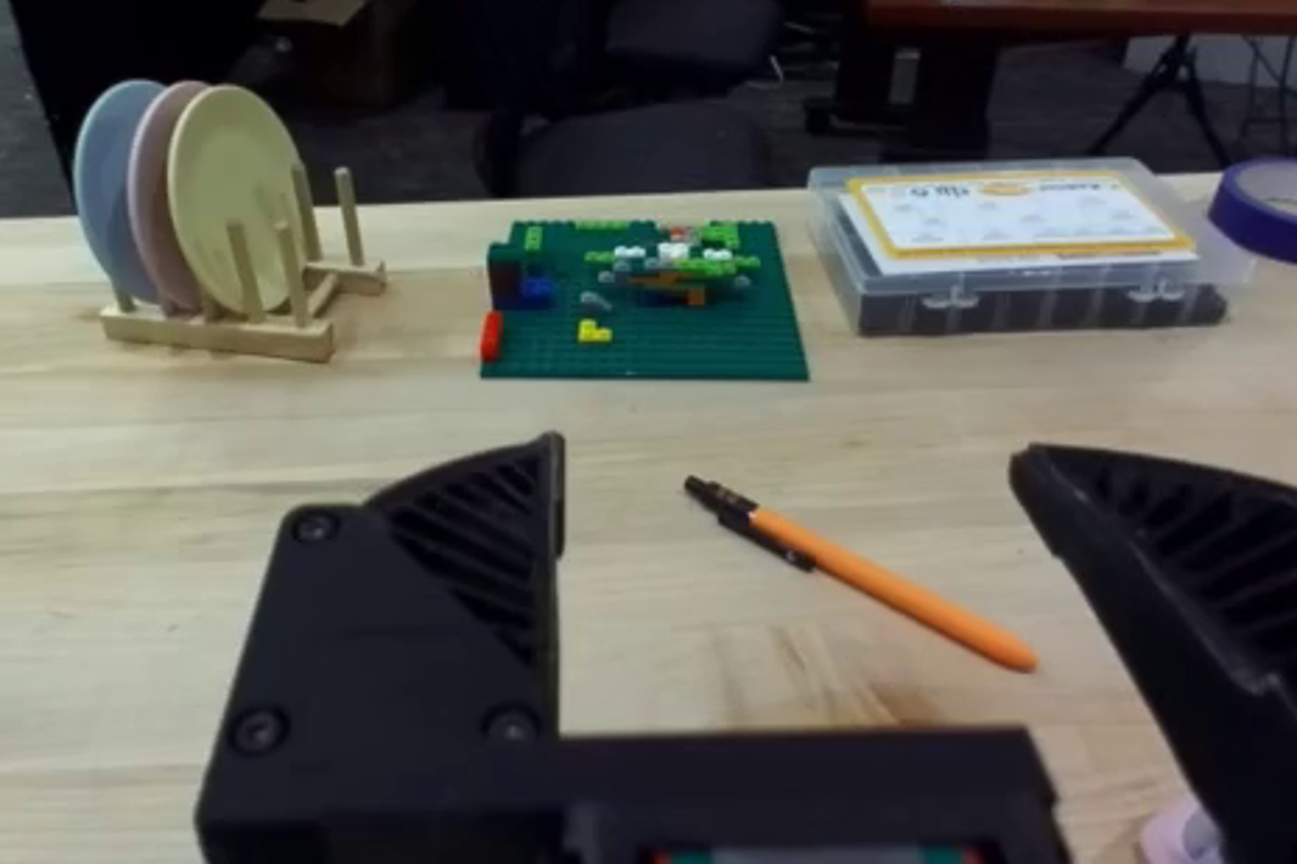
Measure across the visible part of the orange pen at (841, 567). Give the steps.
Actual size ≈ 13.8 cm
Edges: (688, 490), (1035, 664)
Apparent size = sqrt((1035 - 688)^2 + (664 - 490)^2) = 388 px
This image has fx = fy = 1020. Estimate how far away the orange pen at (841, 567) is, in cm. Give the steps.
Depth = focal length * actual size / apparent size = 1020 * 13.8 / 388 = 36.3 cm
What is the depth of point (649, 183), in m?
1.505
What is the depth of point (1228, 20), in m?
1.221
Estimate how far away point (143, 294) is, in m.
0.483
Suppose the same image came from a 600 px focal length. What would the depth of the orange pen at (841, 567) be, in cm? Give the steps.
Depth = focal length * actual size / apparent size = 600 * 13.8 / 388 = 21.3 cm
